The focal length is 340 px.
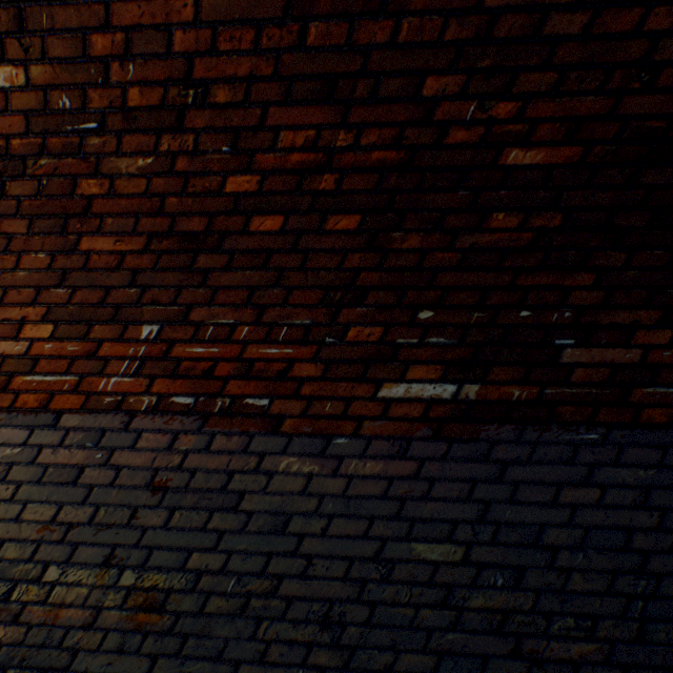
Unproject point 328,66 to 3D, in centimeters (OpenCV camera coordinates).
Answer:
(-3, -106, 133)

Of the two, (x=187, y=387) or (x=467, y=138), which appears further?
(x=187, y=387)

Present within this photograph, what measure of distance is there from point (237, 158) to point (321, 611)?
1959mm

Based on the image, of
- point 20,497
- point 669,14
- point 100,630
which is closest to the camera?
point 669,14

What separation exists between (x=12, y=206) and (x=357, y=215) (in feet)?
5.35

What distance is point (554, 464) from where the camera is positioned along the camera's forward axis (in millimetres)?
1421

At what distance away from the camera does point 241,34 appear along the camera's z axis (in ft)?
4.25

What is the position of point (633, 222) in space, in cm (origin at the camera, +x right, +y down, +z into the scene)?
(127, -49, 144)

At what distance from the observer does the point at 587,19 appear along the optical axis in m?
1.22

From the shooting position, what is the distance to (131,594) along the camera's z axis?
1.45m

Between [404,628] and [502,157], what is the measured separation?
198 centimetres

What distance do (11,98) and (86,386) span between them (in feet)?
4.21

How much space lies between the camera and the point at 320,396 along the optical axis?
1.51 m

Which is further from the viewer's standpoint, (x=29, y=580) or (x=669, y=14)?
(x=29, y=580)

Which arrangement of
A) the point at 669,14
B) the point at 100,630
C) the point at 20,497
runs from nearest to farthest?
the point at 669,14, the point at 100,630, the point at 20,497

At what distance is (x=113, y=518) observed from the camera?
1.50 meters

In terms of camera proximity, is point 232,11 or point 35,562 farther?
point 35,562

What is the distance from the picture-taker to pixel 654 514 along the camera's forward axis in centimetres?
137

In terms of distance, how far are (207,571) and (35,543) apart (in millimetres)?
804

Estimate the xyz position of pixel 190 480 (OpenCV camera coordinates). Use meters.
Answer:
(-0.65, 0.64, 1.50)

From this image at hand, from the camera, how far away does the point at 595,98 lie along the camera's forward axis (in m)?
1.32

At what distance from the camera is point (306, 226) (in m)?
1.53

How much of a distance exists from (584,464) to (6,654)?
2594mm
